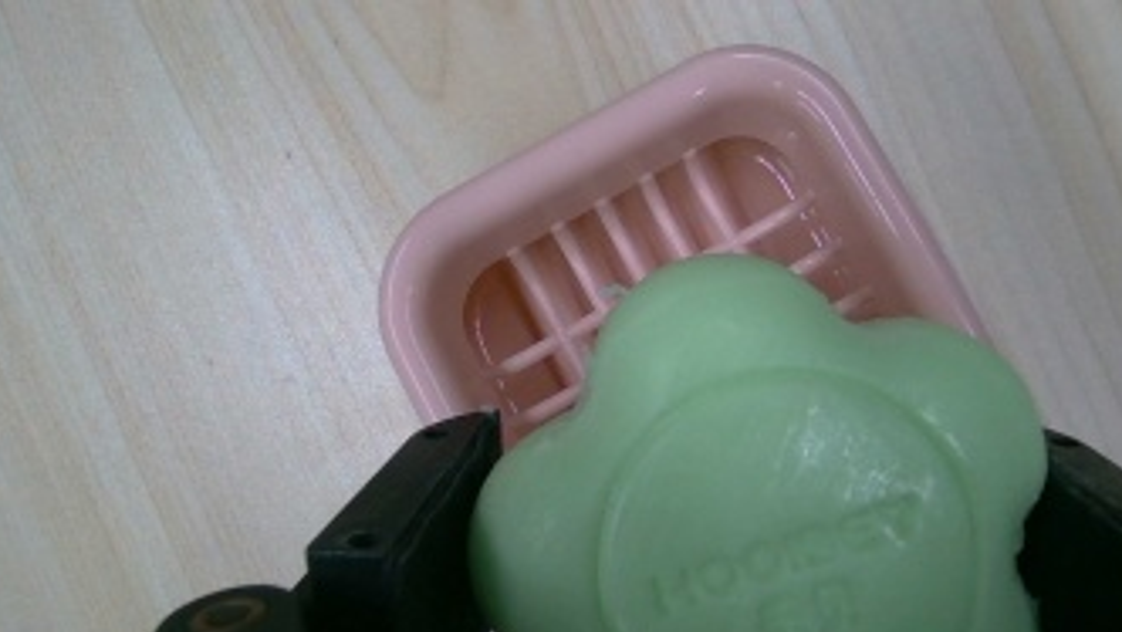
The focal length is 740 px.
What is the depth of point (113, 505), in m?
0.149
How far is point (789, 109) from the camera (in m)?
0.114
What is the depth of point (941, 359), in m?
0.075
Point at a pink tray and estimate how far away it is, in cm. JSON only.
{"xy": [728, 163], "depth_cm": 13.6}
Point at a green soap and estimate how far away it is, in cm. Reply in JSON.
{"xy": [748, 532], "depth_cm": 6.9}
